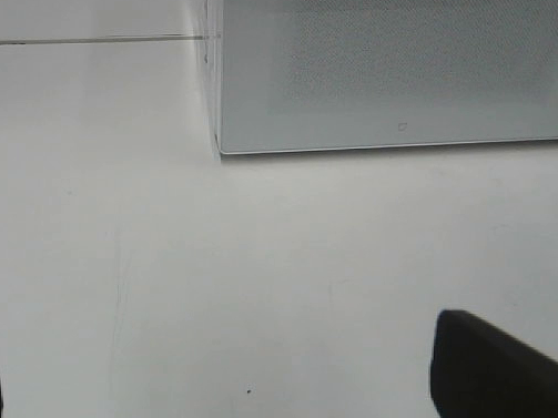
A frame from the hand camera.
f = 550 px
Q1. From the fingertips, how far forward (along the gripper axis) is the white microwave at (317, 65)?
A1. 15.1 in

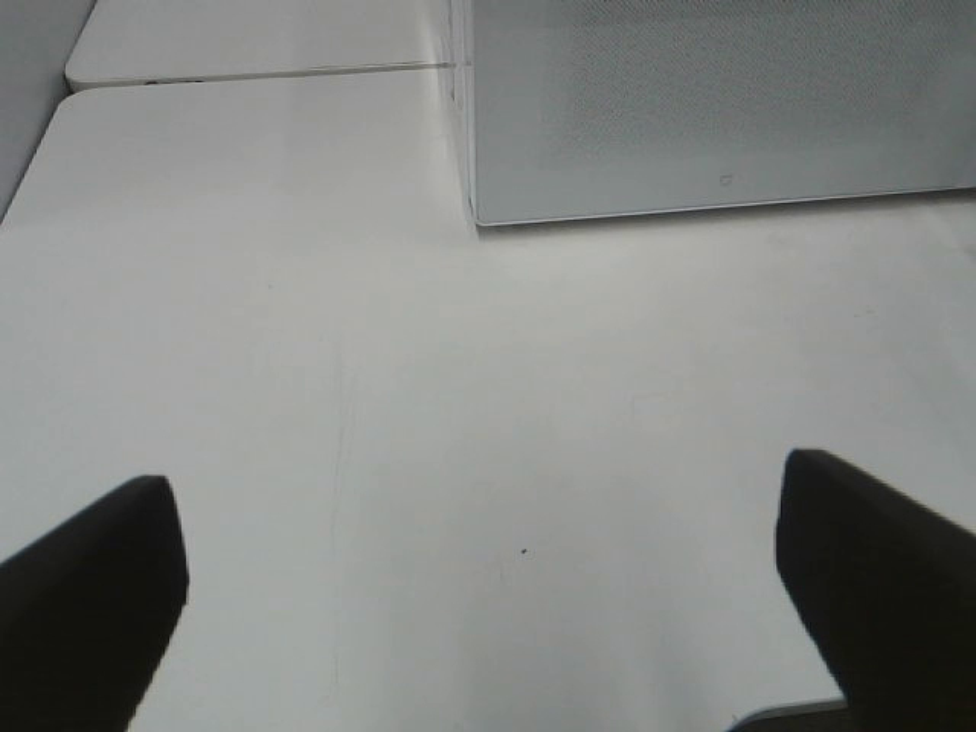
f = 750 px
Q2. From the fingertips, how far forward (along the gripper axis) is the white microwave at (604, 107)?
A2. 15.2 in

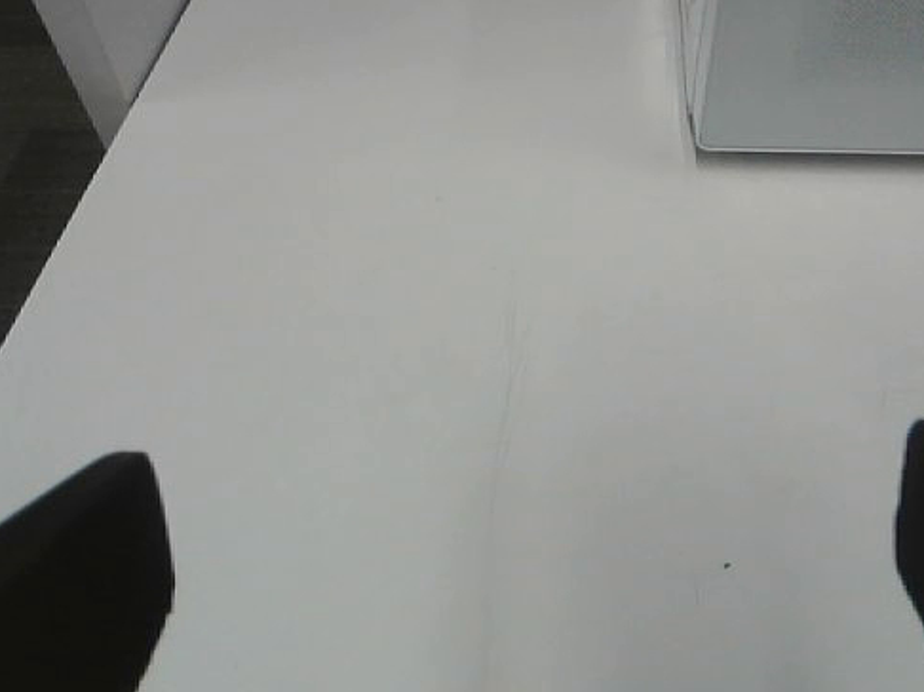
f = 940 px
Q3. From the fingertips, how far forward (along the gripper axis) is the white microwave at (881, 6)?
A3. 14.3 in

